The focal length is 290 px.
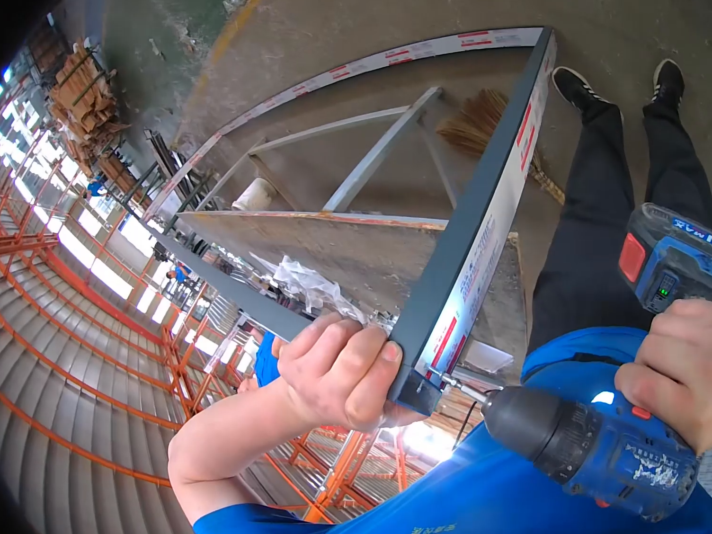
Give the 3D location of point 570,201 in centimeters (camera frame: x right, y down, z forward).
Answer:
(47.7, -15.9, 51.5)

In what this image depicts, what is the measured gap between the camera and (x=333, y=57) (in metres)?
1.100

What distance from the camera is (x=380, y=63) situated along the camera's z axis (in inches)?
38.48

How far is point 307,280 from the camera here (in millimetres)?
1180

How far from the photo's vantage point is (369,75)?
1.116 meters

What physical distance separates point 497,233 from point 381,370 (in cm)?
16.9

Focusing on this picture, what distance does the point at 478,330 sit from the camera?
760 mm

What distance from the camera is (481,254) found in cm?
22.3

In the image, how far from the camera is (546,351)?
1.215 feet

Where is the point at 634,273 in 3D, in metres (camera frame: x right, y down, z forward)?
(0.223, 0.002, 0.154)

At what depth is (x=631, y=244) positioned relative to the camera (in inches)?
5.95

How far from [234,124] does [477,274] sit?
2518 millimetres

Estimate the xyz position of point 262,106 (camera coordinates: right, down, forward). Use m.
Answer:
(-0.664, -1.064, 1.666)

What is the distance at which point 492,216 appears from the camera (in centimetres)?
22.6
